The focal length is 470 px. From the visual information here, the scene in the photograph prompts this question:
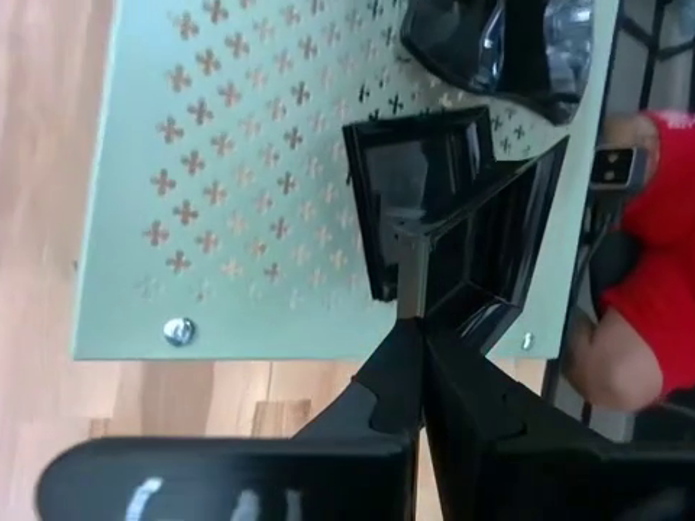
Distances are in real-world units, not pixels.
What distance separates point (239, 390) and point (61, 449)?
0.10 meters

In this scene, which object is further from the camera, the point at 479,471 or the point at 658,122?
the point at 658,122

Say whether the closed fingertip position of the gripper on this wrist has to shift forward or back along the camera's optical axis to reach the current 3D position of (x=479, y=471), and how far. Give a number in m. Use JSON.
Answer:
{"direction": "back", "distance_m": 0.046}

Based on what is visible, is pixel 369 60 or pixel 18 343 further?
pixel 18 343

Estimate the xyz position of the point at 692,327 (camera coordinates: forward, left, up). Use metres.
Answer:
(0.831, -0.654, -0.128)

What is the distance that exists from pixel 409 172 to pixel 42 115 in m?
0.21

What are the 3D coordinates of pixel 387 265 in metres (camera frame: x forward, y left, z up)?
(0.176, -0.015, -0.002)

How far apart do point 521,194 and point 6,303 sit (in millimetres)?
270

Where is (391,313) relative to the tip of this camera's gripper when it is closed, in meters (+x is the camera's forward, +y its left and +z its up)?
(0.087, 0.000, -0.002)

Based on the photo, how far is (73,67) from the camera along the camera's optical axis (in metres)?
0.27

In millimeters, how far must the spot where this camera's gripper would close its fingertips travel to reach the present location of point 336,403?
46

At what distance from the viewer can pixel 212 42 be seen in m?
0.15

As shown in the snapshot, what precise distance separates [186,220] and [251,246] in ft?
0.07

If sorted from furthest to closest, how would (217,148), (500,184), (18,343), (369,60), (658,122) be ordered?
(658,122) → (18,343) → (369,60) → (217,148) → (500,184)

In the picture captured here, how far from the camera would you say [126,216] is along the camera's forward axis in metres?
0.14

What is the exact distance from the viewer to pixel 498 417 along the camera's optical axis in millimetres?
62

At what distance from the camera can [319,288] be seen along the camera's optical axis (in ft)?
0.58

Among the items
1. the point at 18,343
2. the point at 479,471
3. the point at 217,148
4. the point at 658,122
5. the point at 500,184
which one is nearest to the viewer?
the point at 479,471

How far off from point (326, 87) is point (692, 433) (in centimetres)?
203.4

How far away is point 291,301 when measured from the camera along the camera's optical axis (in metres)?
0.17

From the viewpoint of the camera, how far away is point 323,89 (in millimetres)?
171

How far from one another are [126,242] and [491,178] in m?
0.11

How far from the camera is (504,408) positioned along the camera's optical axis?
64mm

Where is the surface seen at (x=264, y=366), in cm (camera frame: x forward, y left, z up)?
(34.0, 5.9, -7.6)

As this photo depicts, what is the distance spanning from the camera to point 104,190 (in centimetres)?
14.1

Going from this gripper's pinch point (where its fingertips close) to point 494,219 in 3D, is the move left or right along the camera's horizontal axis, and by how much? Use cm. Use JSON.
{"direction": "right", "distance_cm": 2.5}
